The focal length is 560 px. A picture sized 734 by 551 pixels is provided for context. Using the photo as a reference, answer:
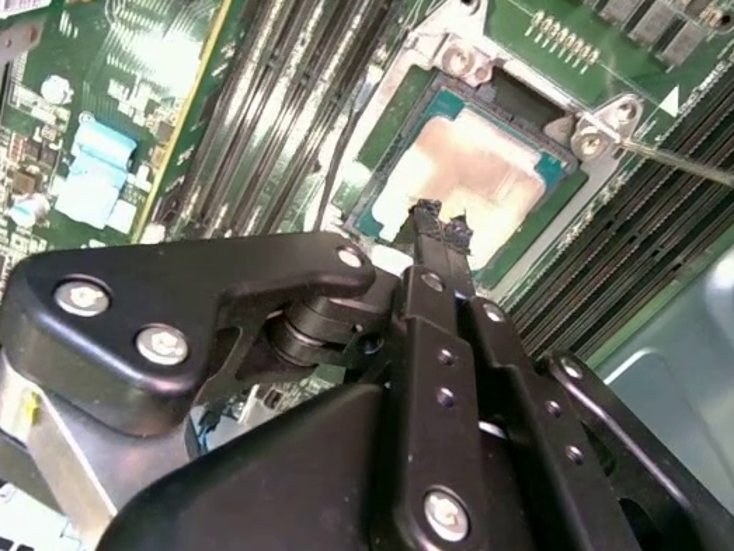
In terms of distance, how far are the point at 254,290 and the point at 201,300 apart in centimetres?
1.2

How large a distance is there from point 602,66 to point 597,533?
0.430 ft

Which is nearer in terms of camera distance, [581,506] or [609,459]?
[581,506]

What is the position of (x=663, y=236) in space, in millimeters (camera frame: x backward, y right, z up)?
(-178, 97, 13)

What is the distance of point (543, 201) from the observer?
174 millimetres

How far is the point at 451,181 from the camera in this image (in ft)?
0.553

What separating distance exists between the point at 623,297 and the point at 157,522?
18.0 cm

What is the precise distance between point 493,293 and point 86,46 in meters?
0.149

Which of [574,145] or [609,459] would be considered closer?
[609,459]

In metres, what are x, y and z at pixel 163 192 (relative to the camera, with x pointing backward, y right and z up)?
(-0.159, -0.057, 0.023)

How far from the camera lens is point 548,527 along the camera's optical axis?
0.073 metres

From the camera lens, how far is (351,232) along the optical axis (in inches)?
7.23

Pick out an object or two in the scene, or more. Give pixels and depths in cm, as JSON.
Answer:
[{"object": "socket", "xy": [458, 53], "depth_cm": 15.1}, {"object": "cpu", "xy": [479, 163], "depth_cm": 16.4}]

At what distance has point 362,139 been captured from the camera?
0.170m

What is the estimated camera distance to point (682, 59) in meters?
0.146

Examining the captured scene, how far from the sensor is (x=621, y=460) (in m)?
0.103

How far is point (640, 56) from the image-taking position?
0.153m

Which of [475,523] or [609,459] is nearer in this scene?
[475,523]
